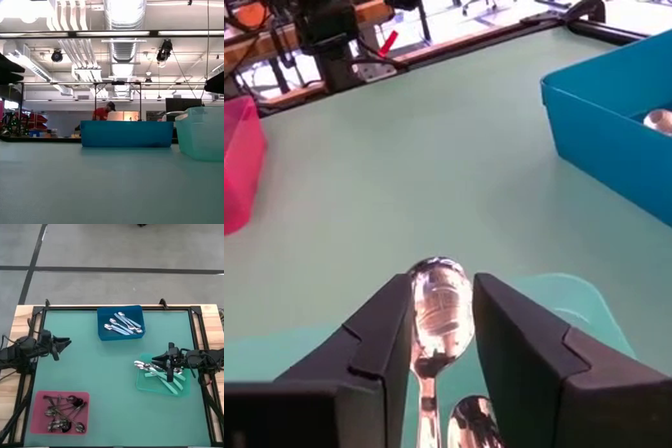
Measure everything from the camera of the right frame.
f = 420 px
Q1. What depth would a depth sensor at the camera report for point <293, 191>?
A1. 43.8cm

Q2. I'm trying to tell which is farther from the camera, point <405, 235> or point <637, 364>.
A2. point <405, 235>

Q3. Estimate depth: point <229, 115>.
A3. 55.8cm

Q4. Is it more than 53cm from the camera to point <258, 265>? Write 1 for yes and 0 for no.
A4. 0

